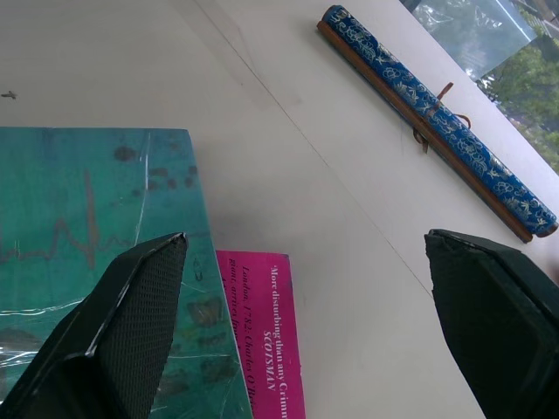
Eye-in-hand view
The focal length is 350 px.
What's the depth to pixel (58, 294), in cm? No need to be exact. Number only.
13
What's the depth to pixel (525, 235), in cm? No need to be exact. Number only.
40
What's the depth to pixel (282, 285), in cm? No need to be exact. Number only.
19
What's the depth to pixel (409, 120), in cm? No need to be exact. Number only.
40
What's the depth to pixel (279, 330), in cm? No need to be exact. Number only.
18
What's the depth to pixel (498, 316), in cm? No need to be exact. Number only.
7
